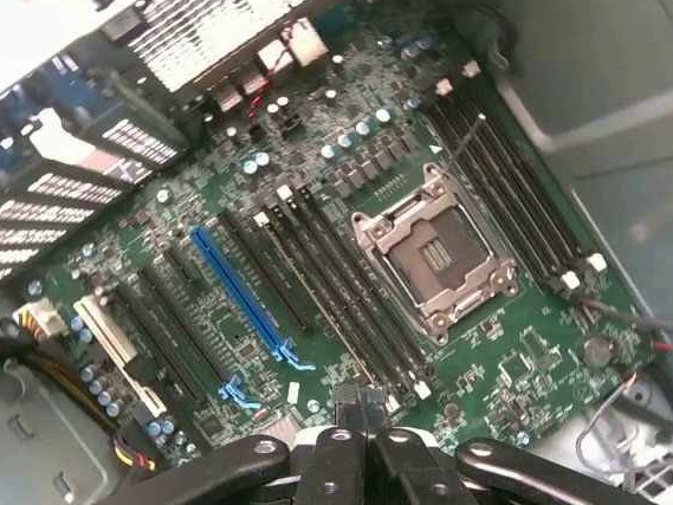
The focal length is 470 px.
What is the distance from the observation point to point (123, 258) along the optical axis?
29.2 cm

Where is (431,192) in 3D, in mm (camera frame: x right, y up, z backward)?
(60, 38, -296)

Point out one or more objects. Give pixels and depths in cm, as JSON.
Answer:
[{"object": "CPU socket", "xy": [438, 256], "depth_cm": 30.3}]

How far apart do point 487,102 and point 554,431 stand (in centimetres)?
22.0

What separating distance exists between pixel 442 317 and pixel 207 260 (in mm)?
152

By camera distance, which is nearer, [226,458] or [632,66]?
[226,458]

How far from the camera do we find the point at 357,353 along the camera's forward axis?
0.297 metres

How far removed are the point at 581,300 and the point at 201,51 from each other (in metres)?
0.259

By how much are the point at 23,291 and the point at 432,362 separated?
267 mm

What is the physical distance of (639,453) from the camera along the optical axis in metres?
0.336

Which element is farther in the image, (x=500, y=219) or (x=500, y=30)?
(x=500, y=219)

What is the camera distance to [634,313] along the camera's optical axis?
1.030 ft

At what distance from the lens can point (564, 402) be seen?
1.025 ft

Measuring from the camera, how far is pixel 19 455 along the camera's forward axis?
0.737 ft

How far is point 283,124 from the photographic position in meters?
0.287

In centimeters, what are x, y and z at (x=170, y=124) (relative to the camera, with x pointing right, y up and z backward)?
(-9.0, 7.0, -25.1)

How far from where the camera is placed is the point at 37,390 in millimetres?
262
